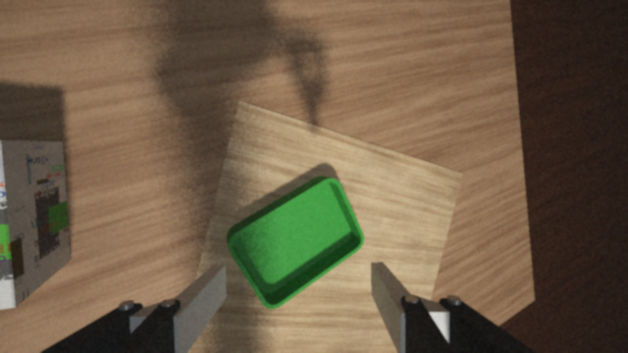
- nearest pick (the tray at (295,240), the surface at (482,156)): the tray at (295,240)
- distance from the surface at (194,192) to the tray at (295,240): 11.3 centimetres
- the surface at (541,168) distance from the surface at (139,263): 235.5 centimetres
